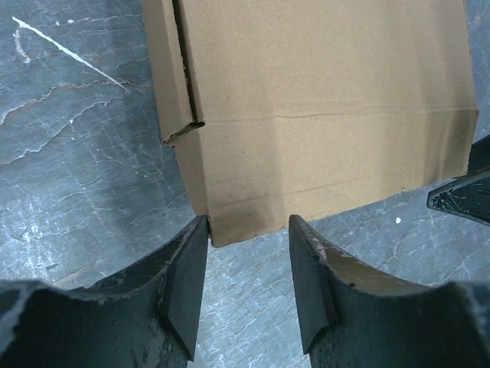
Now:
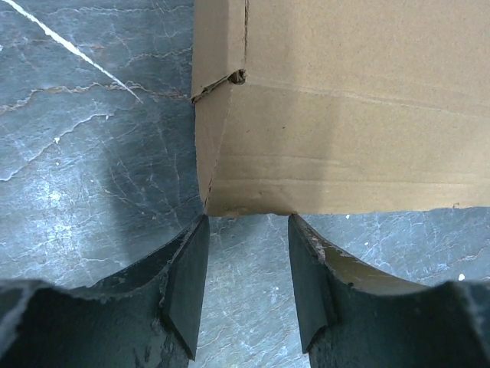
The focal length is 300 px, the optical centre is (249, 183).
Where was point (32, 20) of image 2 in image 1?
[49, 40]
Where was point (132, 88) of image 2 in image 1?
[121, 83]
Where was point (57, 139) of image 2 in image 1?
[71, 121]
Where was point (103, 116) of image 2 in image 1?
[103, 104]
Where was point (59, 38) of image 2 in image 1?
[68, 51]
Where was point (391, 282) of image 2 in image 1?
on the gripper
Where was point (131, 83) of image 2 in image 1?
[120, 79]
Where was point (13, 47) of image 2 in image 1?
[37, 59]
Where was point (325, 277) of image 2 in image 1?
on the gripper
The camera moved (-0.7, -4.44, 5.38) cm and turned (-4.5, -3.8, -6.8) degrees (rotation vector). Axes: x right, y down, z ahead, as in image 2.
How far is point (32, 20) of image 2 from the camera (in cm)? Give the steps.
Match in image 1: (49, 40)
Lens distortion: small
Corrected for the turn = (49, 40) rotated by (4.5, 3.8, 6.8) degrees = (88, -6)
Parallax in x = 88 - 32 = 56 px
Pixels from centre = 88 - 249 = -161 px
Depth = (focal length * move right - pixels from centre * move ahead) / parallax = (300 * (-0.7) - (-161) * 5.38) / 56 = (-210 - (-866.18)) / 56 = 656.18 / 56 = 11.7 cm
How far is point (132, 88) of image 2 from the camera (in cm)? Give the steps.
Match in image 1: (121, 83)
Lens distortion: small
Corrected for the turn = (121, 83) rotated by (4.5, 3.8, 6.8) degrees = (154, 45)
Parallax in y = 45 - 88 = -43 px
Pixels from centre = 45 - 183 = -138 px
Depth = (focal length * move down - pixels from centre * move ahead) / parallax = (300 * (-4.44) - (-138) * 5.38) / (-43) = (-1332 - (-742.44)) / (-43) = -589.56 / (-43) = 13.7 cm
